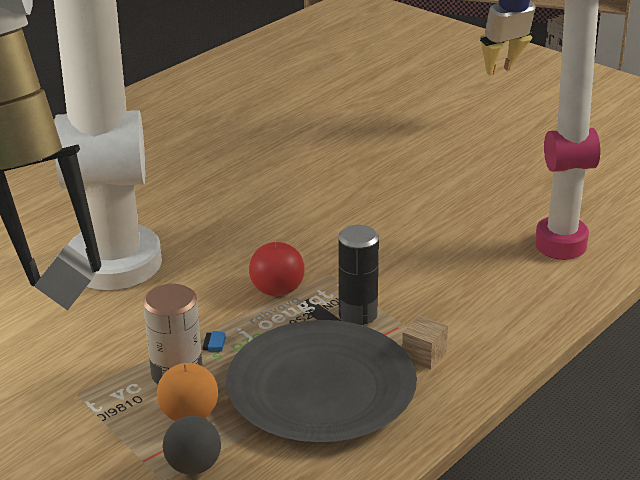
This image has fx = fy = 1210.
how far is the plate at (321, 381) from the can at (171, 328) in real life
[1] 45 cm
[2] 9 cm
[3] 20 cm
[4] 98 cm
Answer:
3
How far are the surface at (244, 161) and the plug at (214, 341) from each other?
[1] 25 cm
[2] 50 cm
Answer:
2
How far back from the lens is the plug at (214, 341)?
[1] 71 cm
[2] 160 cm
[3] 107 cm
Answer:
2
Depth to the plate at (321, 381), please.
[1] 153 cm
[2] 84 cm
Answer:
1
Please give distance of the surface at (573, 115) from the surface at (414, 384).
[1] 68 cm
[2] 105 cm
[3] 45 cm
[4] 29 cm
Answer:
3
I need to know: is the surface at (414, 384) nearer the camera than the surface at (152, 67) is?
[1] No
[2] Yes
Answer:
2
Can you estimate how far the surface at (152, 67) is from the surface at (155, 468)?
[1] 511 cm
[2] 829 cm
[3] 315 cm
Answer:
3
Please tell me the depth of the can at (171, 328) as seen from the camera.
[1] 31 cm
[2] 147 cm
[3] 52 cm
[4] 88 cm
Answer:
2
